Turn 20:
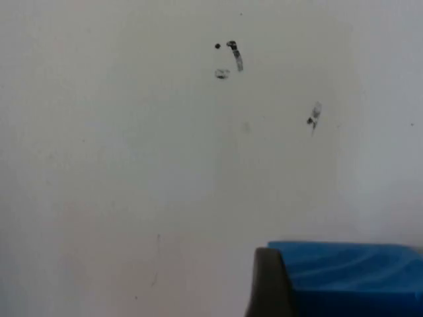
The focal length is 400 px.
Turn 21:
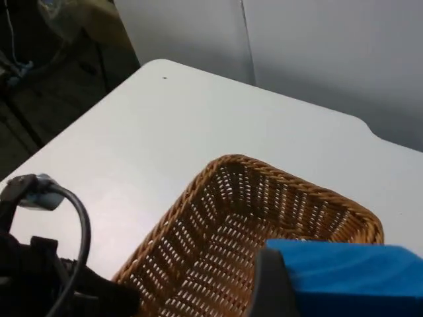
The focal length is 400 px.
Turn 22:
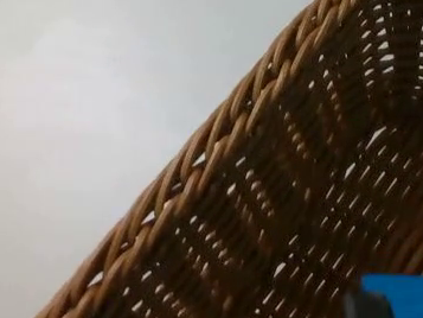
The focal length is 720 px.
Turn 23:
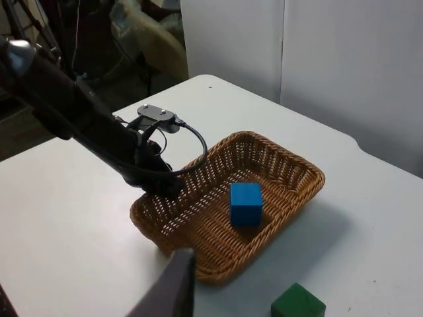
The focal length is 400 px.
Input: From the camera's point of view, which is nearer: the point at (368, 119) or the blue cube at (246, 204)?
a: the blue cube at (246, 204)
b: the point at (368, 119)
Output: a: the blue cube at (246, 204)
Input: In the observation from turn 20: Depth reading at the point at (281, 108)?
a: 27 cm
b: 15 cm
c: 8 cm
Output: b: 15 cm
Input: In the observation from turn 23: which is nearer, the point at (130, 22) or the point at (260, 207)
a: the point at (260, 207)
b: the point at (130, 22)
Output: a: the point at (260, 207)
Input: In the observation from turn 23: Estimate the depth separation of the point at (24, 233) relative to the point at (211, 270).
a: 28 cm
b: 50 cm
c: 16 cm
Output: c: 16 cm
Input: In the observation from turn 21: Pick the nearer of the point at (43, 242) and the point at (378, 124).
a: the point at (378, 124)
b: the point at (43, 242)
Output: b: the point at (43, 242)
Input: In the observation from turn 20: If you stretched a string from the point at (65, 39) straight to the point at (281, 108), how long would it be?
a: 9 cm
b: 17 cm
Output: a: 9 cm
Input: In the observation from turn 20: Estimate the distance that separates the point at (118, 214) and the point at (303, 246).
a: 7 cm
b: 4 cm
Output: a: 7 cm
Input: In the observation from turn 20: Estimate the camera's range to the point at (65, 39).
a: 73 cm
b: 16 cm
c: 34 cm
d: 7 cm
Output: b: 16 cm
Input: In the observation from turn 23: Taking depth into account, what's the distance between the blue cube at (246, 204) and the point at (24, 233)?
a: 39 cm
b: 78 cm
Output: a: 39 cm
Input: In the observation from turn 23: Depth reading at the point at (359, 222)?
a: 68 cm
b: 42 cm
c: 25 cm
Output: a: 68 cm
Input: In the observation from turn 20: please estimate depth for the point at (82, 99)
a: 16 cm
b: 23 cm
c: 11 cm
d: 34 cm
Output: a: 16 cm
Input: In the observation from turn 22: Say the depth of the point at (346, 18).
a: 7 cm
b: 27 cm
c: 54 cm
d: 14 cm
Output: b: 27 cm
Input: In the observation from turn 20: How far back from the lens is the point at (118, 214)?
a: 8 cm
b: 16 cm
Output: b: 16 cm
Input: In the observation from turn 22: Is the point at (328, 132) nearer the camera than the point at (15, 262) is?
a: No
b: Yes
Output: b: Yes
